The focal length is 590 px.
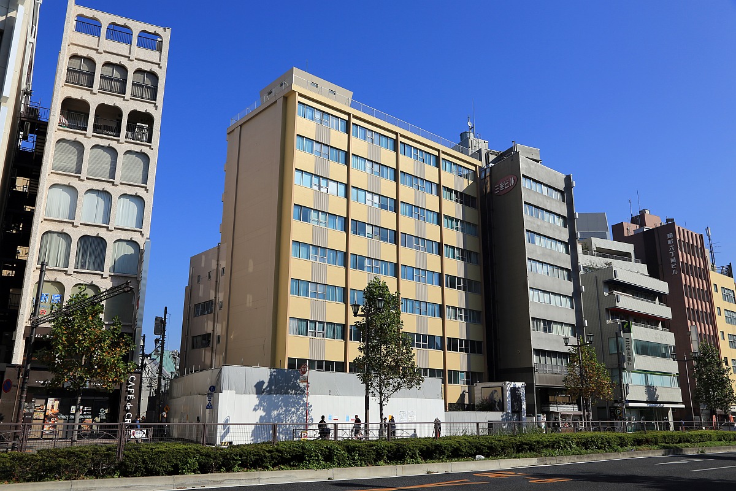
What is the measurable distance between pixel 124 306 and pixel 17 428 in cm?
2382

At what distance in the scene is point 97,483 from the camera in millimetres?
14453

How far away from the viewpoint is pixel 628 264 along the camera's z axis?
76.8m

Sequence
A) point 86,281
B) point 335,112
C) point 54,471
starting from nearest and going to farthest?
point 54,471 < point 86,281 < point 335,112

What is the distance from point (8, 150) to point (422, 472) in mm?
40597

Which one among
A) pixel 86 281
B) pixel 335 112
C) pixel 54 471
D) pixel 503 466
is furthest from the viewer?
pixel 335 112

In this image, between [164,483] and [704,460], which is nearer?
[164,483]

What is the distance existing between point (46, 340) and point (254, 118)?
25500 mm

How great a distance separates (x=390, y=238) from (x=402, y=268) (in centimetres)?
281

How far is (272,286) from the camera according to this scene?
43.8 m

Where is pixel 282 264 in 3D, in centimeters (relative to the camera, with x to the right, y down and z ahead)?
(-642, 145, 4419)

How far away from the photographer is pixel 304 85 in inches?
1988

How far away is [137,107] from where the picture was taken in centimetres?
4641

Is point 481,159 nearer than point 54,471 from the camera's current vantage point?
No

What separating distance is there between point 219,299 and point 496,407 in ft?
82.9

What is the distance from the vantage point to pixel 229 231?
169 ft

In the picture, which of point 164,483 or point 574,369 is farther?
point 574,369

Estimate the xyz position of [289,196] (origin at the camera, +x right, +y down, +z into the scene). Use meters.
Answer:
(-5.96, -3.76, 44.88)

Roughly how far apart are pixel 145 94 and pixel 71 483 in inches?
1534

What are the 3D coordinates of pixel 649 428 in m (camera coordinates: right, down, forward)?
(18.60, 12.11, 38.97)

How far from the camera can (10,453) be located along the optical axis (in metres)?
14.3

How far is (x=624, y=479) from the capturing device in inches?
673

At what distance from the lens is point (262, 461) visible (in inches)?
680
